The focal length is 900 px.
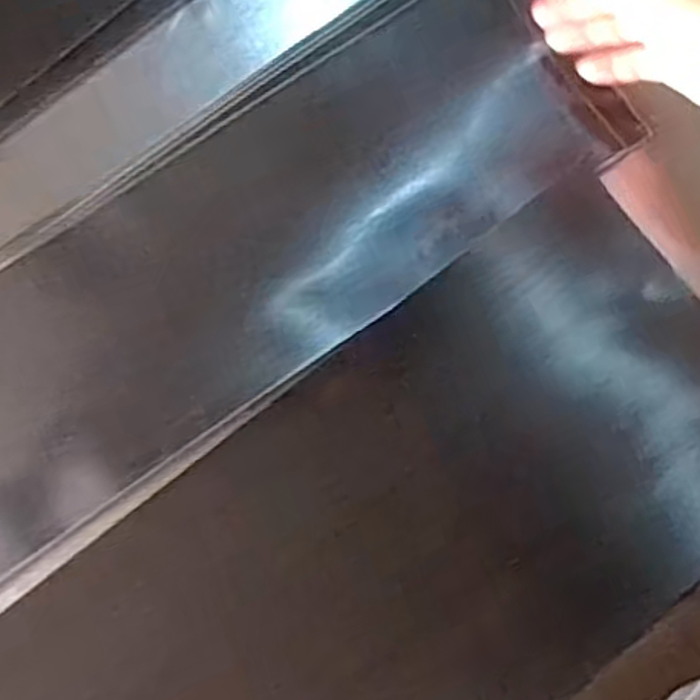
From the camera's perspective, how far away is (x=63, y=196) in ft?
1.746

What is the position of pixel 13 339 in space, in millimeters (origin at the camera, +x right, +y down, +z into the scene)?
(-177, -9, 526)

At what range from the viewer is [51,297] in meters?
0.520

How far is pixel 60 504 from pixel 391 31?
325 mm

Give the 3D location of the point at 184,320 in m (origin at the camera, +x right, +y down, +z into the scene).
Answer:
(-0.090, -0.019, 0.533)

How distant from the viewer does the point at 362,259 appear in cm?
53.6

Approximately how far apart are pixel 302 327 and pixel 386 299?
0.051 metres

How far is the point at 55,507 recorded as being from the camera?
55.2 centimetres

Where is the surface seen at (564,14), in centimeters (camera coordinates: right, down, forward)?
(11.9, -18.7, 47.6)

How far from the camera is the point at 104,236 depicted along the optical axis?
1.702 ft

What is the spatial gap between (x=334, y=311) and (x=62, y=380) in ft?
0.495

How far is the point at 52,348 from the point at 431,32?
0.274 m

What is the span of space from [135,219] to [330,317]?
4.73 inches

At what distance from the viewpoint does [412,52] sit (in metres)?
0.512

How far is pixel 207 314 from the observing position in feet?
1.755

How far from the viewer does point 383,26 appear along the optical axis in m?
0.510

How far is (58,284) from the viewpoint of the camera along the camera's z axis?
20.45 inches
